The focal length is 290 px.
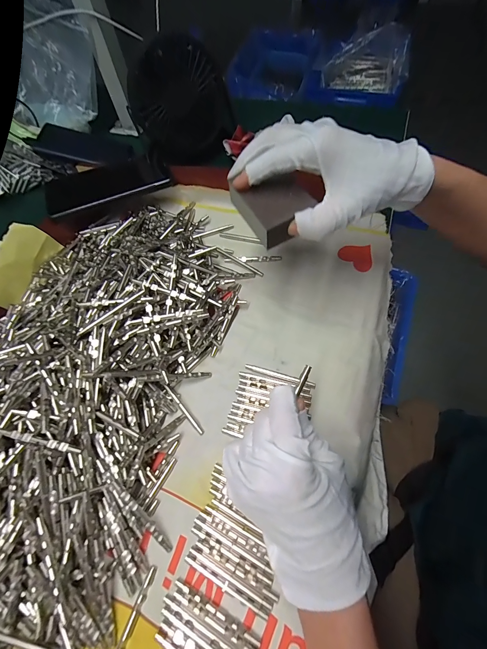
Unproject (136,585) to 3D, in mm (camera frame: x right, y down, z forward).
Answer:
(-80, 196, 217)

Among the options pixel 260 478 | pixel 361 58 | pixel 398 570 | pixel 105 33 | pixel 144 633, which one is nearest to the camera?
pixel 260 478

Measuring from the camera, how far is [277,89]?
1028mm

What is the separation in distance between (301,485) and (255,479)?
2.8cm

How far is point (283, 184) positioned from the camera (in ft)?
0.785

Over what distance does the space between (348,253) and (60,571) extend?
38.8 centimetres

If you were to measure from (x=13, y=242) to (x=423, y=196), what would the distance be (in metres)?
0.403

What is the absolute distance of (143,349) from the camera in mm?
275

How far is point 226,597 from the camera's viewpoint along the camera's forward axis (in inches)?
8.26

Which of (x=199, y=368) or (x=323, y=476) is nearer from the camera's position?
(x=323, y=476)

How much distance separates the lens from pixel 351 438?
0.830 feet

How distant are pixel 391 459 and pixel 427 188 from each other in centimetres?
33.2

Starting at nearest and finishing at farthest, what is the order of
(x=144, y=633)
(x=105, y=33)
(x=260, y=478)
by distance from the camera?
(x=260, y=478) → (x=144, y=633) → (x=105, y=33)

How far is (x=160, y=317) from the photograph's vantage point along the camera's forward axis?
0.274 meters

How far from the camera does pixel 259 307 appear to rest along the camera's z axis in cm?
32.0

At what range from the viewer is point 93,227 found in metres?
0.387

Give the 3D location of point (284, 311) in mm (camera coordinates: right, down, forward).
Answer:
(45, -14, 314)

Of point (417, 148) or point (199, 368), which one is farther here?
point (199, 368)

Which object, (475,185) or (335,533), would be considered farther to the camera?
(475,185)

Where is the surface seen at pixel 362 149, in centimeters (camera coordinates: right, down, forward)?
(8.6, -12.6, 20.8)

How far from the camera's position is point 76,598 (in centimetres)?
20.9

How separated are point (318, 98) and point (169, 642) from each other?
1321 millimetres

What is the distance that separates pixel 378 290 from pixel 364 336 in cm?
6.2
